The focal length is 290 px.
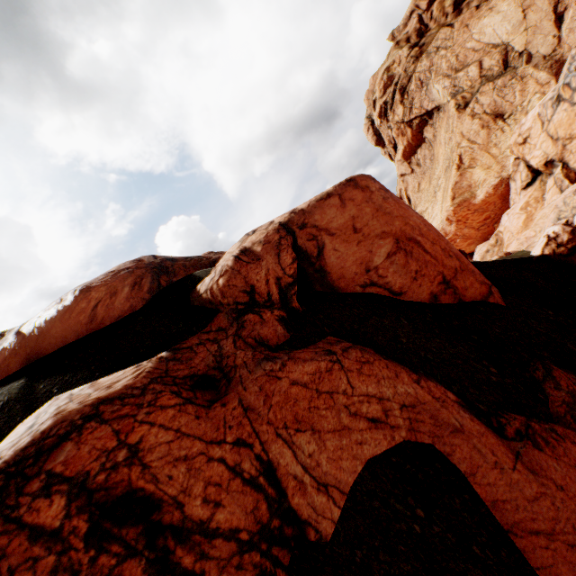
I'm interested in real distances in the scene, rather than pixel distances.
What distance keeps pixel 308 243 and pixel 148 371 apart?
14.5ft

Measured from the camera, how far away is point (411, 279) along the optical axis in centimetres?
672

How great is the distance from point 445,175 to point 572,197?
21.2 meters

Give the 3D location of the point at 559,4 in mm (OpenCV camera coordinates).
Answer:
(20551, -21438, 21812)

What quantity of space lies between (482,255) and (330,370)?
76.4 feet

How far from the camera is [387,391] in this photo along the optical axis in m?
4.77

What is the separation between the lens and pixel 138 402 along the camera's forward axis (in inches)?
155

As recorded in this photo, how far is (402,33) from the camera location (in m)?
35.3

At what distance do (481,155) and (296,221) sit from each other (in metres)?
26.6

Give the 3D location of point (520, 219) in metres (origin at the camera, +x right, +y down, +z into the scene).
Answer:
(15.94, -4.72, 19.73)

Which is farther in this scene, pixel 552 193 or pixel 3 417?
pixel 552 193

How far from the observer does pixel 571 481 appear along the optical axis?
13.0 feet

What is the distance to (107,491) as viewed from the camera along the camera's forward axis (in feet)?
10.1

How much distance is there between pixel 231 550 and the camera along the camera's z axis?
10.4ft

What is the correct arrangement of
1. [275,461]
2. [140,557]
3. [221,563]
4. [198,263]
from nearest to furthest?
[140,557]
[221,563]
[275,461]
[198,263]

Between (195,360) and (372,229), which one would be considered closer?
(195,360)

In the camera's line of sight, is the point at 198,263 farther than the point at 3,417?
Yes

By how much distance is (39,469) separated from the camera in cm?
308

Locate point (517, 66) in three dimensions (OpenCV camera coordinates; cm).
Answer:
(1871, -1813, 2353)

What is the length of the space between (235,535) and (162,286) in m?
6.37

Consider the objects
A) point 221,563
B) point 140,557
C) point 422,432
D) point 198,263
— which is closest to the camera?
point 140,557

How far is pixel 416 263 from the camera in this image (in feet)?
22.4

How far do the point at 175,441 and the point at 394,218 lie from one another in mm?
6501
